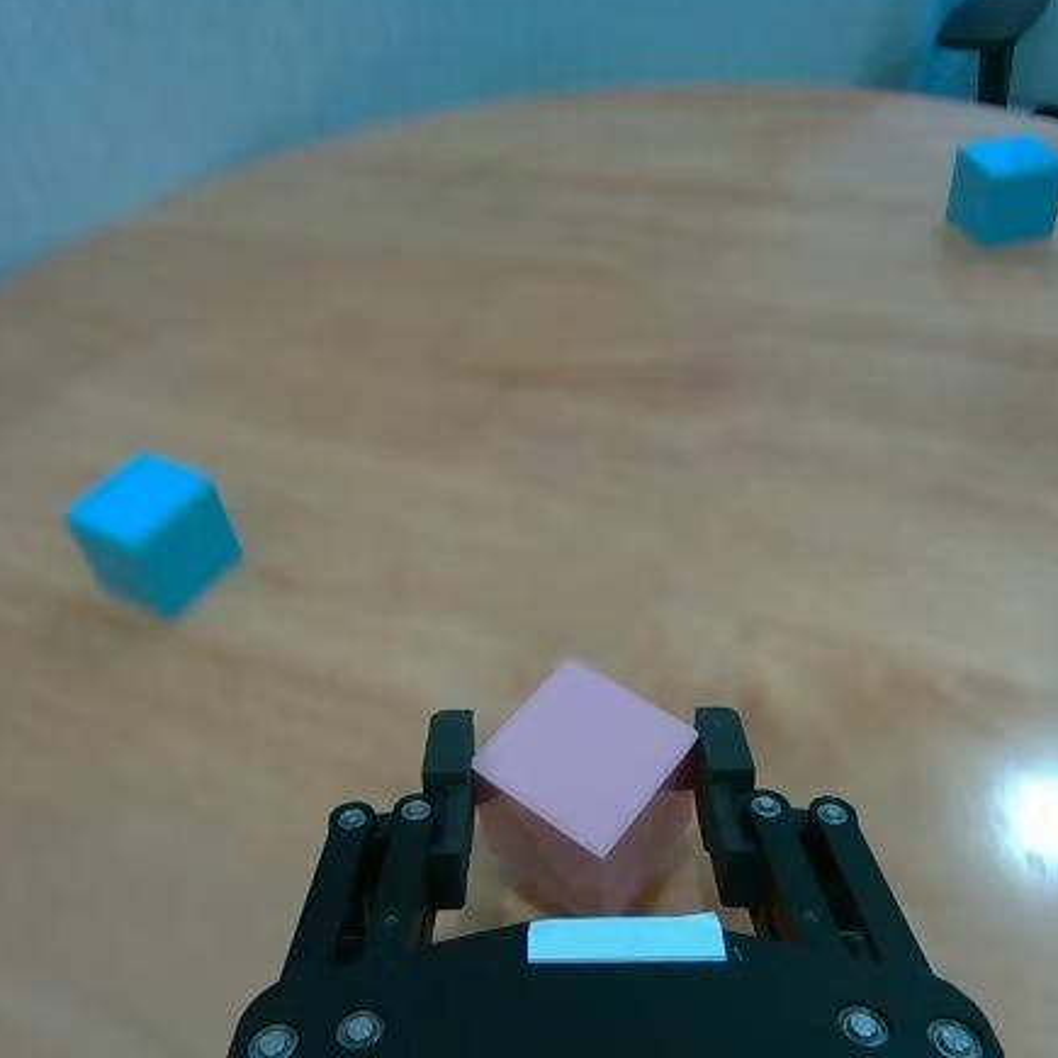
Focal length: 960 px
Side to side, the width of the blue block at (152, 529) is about 42 millimetres.
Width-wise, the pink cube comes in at 39 millimetres.
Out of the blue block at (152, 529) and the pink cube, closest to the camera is the pink cube.
